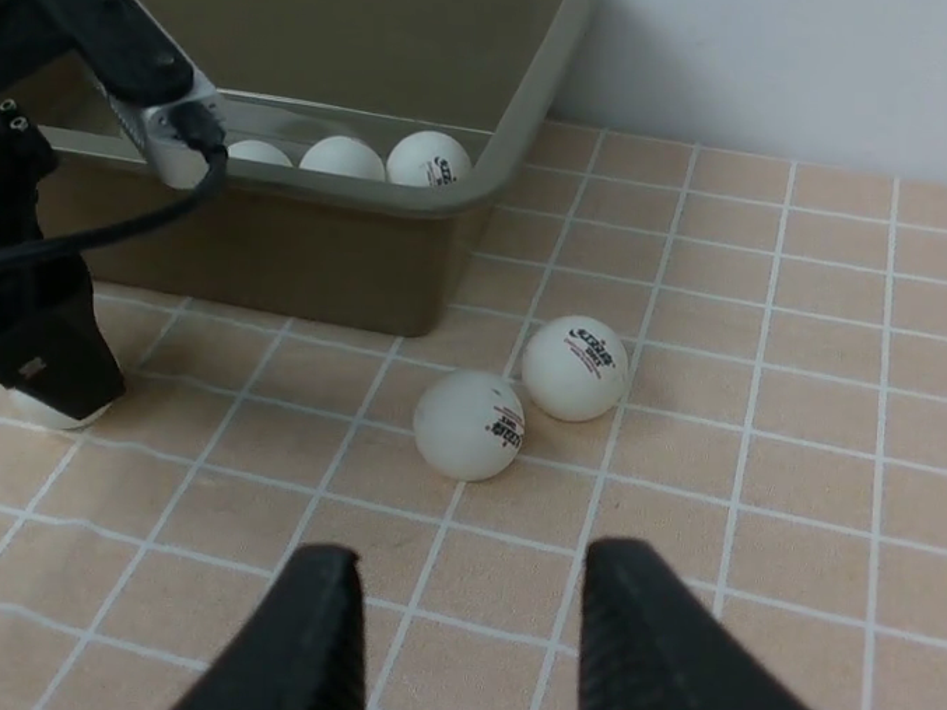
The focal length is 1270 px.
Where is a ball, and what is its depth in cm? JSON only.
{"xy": [466, 413], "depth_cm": 44.3}
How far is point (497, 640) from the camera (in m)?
0.408
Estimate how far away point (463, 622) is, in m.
0.415
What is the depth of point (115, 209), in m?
0.508
